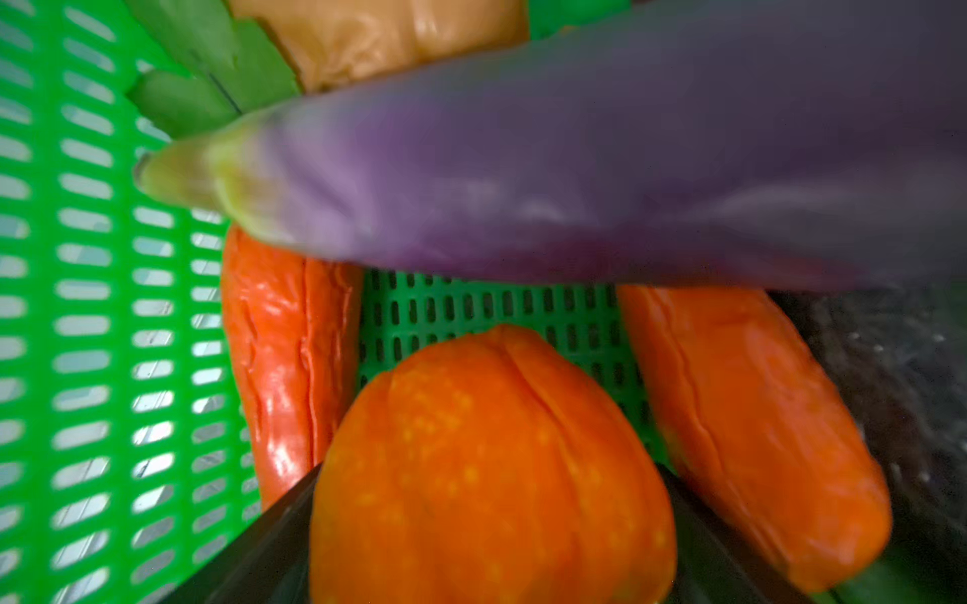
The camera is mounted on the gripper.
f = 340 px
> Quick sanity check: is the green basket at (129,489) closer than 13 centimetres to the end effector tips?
yes
